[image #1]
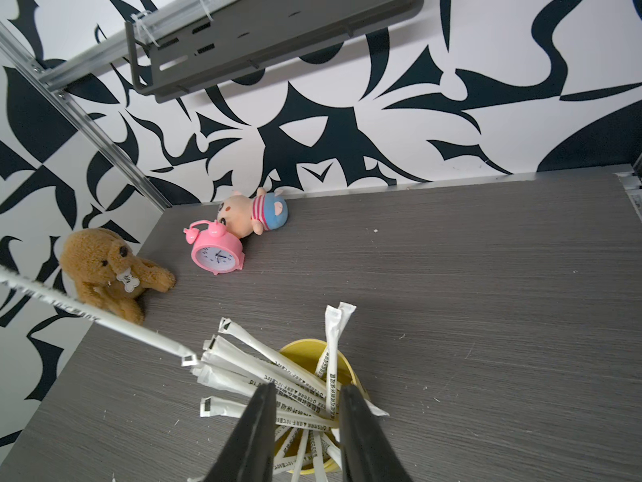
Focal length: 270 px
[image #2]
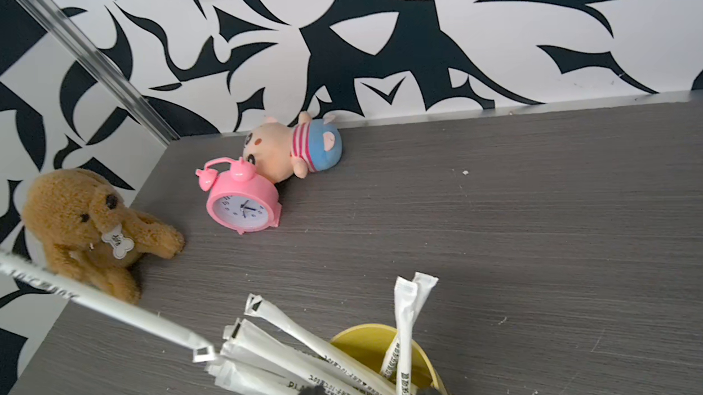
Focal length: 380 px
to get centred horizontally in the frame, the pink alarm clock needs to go right.
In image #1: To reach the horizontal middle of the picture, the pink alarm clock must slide right.
